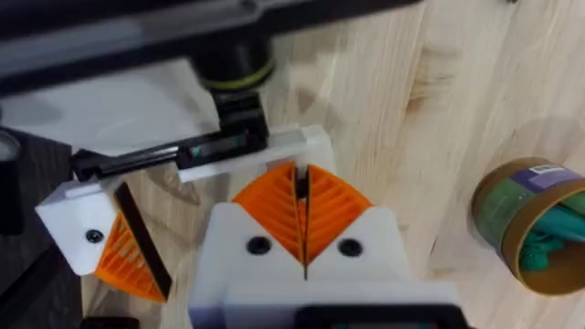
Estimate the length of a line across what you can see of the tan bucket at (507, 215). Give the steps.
True size ≈ 15.1 cm
Edge pixels: (527, 158), (527, 287)
Apparent size = 287 − 158 = 129 px
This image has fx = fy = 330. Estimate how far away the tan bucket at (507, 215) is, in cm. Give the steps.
Depth = focal length × true size ÷ apparent size = 330 × 15.1 ÷ 129 = 38.6 cm
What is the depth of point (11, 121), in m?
0.10
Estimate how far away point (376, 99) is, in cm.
37.5
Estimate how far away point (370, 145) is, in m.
0.39
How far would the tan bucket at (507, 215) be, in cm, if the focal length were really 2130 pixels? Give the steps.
Depth = focal length × true size ÷ apparent size = 2130 × 15.1 ÷ 129 = 249.3 cm
